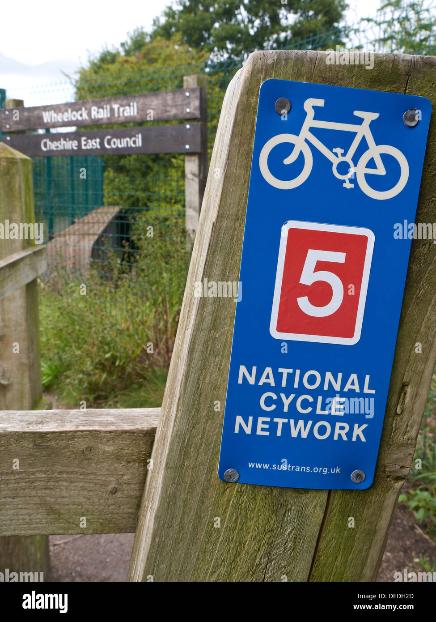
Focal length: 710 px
Q: If you measured the blue sign at x=321, y=282 with a tape, what would you get along its longest side?
A: Around 29.0cm
Q: How wide do my fingers need to spread to hold the blue sign at x=321, y=282?
A: Around 11.8cm
Q: From where this photo was taken, how far away is the blue sign at x=321, y=282?
A: Around 51.4cm
